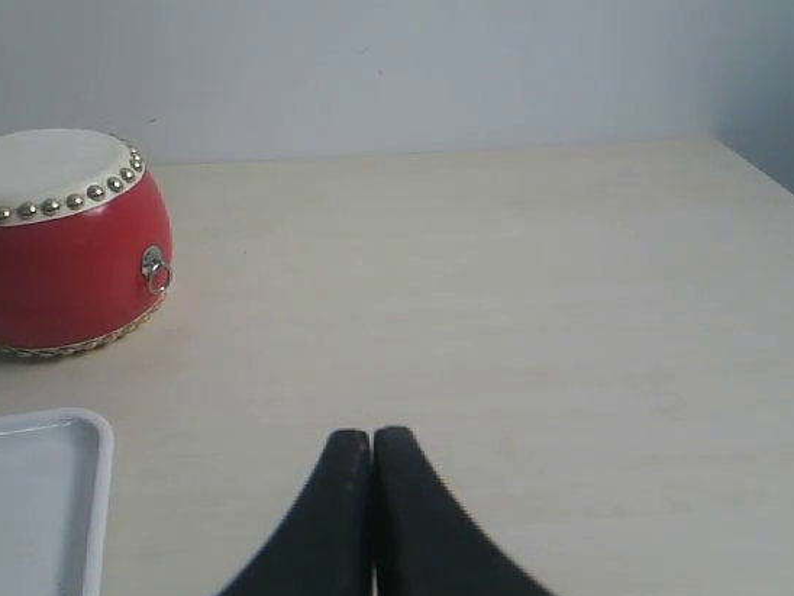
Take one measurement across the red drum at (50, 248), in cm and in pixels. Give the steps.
True size ≈ 14.4 cm
Edge pixels: (21, 132), (76, 353)
Size in the image = √((76 - 21)² + (353 - 132)²) = 228 px
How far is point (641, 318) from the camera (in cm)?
46.2
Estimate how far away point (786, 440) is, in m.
0.372
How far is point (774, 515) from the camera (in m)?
0.334
